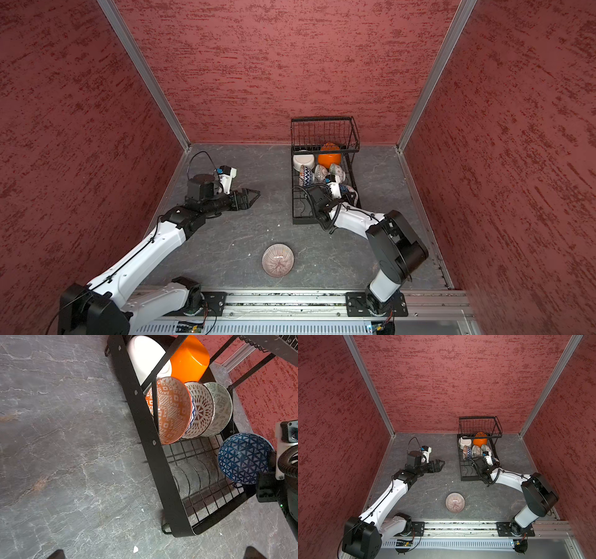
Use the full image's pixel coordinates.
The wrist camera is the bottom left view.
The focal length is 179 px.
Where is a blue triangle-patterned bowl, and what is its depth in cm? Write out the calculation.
Pixel: (243, 457)
Edges: (228, 478), (264, 438)
Span in the image = √((264 - 228)² + (478 - 438)²) = 54 px
Actual span ≈ 11.6 cm
Distance = focal length × actual span / span in the image = 179 × 11.6 / 54 = 38.5 cm
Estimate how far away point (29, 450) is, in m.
0.253
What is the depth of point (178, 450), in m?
0.425
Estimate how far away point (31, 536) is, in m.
0.222
